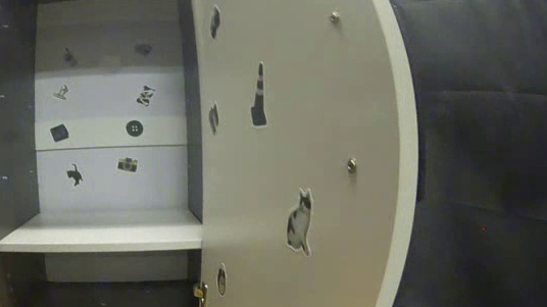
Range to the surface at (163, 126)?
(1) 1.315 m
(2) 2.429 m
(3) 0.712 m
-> 3
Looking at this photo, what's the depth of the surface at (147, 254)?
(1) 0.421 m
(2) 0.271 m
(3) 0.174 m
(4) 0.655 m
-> 4
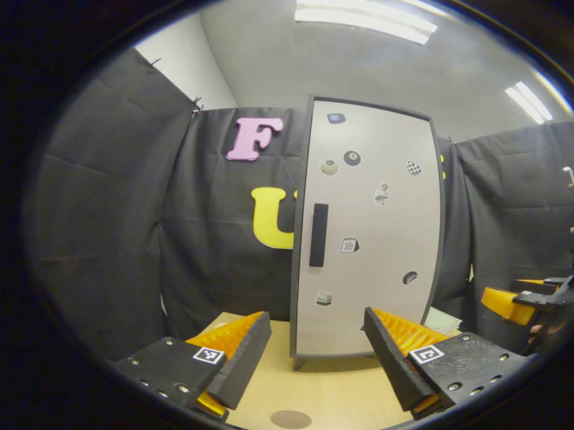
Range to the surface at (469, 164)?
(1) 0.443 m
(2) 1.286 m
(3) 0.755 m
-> 3
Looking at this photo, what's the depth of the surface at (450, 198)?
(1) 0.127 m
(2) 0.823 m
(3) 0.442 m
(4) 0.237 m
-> 2
